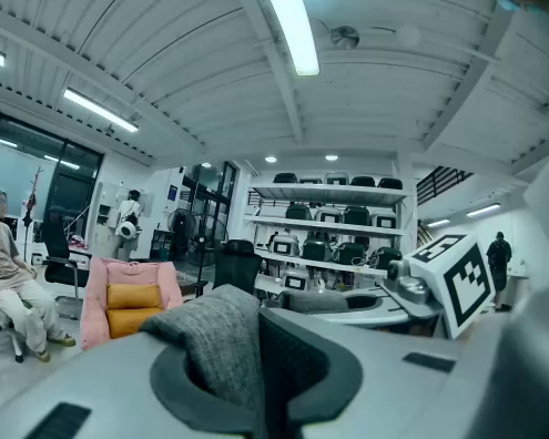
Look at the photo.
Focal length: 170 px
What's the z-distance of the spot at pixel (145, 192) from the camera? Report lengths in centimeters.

330.1 cm

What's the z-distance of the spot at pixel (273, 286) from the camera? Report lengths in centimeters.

202.5 cm

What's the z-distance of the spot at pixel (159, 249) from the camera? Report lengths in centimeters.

389.8 cm

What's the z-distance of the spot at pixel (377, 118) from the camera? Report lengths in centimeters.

195.0 cm

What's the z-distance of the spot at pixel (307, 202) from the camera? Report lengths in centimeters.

262.2 cm

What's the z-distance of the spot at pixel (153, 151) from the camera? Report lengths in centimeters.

339.2 cm

